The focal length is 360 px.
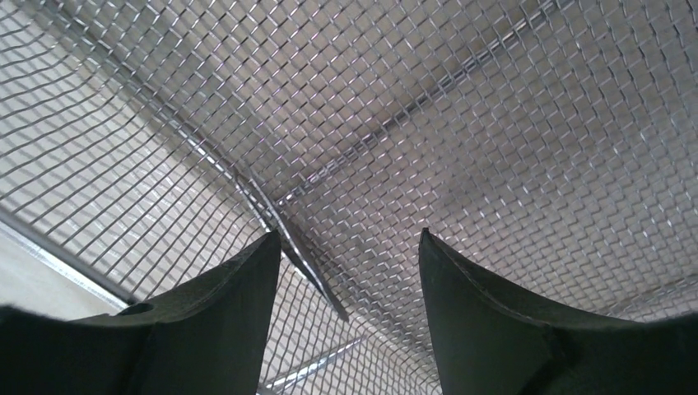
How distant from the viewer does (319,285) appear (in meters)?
0.188

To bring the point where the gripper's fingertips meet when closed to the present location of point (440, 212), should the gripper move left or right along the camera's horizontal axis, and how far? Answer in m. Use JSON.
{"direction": "right", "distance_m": 0.042}

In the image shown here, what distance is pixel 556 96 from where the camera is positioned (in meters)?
0.131

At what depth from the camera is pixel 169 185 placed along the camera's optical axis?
0.167 metres

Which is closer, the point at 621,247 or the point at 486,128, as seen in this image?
the point at 486,128

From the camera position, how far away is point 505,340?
0.066 m

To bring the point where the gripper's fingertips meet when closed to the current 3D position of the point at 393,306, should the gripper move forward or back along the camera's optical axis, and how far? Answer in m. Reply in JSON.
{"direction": "forward", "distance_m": 0.047}

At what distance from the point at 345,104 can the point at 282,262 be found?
0.295 feet

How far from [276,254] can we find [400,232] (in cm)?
6.1

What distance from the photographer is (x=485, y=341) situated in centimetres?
7.6

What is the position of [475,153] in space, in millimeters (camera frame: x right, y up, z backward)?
(51, 18, -146)

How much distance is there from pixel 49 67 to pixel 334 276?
155 mm

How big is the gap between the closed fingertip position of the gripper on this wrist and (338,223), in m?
0.022

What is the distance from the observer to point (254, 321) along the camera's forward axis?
0.109 metres

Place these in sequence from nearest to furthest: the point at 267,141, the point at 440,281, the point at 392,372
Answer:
1. the point at 440,281
2. the point at 267,141
3. the point at 392,372

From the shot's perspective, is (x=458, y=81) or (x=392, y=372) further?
(x=392, y=372)

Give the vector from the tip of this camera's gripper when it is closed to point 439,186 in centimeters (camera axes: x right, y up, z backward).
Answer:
(4.0, 2.2, -0.6)

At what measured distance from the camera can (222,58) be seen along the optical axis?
0.135 meters

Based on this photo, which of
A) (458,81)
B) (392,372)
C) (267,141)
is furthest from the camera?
(392,372)

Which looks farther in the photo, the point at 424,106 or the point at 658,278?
the point at 658,278

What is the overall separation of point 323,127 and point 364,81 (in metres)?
0.025

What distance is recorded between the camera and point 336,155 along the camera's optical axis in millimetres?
152

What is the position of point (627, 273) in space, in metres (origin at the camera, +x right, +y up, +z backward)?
(0.134, -0.037, -0.170)

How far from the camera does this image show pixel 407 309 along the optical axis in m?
0.197

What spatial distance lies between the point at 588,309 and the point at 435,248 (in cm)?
12.3

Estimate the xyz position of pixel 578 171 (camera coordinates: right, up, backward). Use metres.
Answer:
(0.094, 0.011, -0.146)

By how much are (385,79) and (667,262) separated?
15.8cm
